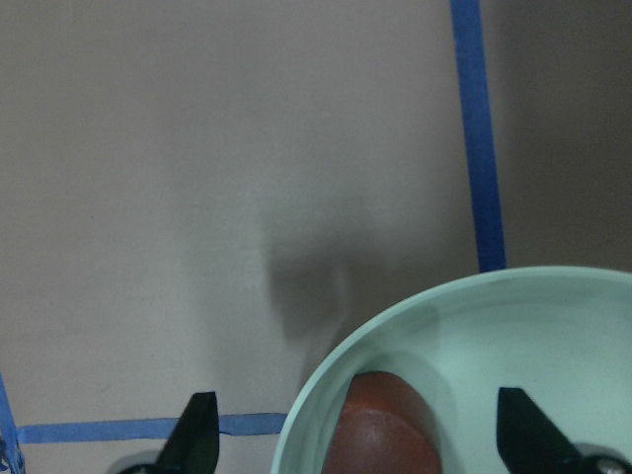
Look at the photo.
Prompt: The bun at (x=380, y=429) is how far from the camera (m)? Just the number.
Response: 0.150

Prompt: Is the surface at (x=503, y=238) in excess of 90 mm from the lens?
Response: yes

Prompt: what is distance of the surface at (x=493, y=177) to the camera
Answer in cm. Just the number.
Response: 16.9

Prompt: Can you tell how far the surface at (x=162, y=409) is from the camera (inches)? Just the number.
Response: 8.2

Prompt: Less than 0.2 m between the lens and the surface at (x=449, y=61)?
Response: yes

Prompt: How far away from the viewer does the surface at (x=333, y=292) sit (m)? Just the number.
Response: 0.186

